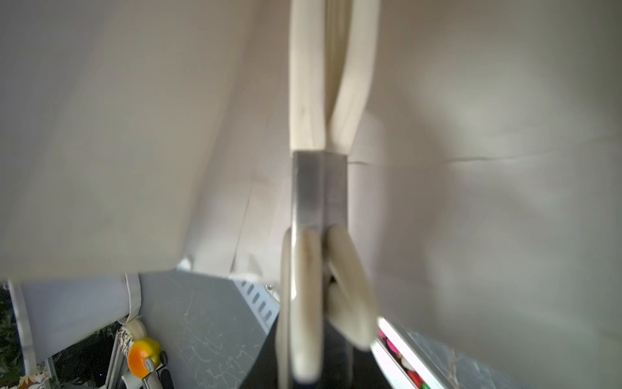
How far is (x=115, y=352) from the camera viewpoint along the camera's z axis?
1.611ft

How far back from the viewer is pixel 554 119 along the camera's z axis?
10.3cm

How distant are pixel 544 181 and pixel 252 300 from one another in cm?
26.0

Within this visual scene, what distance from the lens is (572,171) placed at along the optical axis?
101 mm

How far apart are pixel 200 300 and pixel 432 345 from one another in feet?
0.973

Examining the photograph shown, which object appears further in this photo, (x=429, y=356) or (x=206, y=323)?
(x=206, y=323)

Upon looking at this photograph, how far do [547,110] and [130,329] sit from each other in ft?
2.085

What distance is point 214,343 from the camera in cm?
30.0

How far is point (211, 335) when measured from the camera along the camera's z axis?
303mm

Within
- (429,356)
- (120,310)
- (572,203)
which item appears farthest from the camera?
(120,310)

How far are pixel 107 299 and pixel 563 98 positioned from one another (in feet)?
2.047

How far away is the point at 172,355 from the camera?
38.1 centimetres

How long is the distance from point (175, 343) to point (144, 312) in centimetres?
12.1

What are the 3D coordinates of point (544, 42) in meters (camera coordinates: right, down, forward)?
(0.109, -0.064, 0.103)

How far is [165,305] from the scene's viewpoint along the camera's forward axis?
37.9cm

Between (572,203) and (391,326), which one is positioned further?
(391,326)

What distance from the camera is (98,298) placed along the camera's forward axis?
0.389m

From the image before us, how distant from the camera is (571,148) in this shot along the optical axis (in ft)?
0.331

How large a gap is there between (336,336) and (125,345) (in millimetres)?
576

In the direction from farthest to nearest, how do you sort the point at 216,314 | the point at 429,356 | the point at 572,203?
the point at 216,314 > the point at 429,356 > the point at 572,203

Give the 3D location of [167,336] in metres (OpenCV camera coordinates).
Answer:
(-0.263, 0.250, 0.387)

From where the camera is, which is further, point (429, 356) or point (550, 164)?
point (429, 356)

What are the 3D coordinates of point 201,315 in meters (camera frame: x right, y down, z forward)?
(-0.162, 0.173, 0.313)
